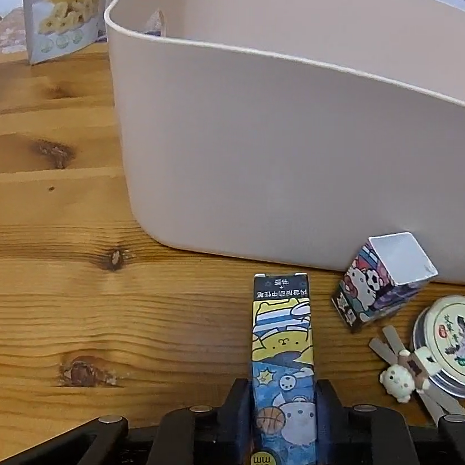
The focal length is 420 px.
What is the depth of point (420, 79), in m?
0.304
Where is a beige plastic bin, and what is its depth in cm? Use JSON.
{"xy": [340, 148], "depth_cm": 14.1}
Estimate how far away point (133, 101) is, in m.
0.133
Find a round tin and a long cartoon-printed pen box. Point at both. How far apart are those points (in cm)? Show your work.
Round tin: at (463, 344), depth ≈ 18.7 cm
Long cartoon-printed pen box: at (283, 349), depth ≈ 14.2 cm
Difference in the image plane ≈ 8.8 cm
Depth difference = 18.7 - 14.2 = 4.5 cm
Distance = √(difference in the image plane² + depth difference²) = √(8.8² + 4.5²) = 9.9 cm
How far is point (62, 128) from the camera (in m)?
0.259
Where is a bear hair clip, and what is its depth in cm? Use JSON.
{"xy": [407, 377], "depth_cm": 18.1}
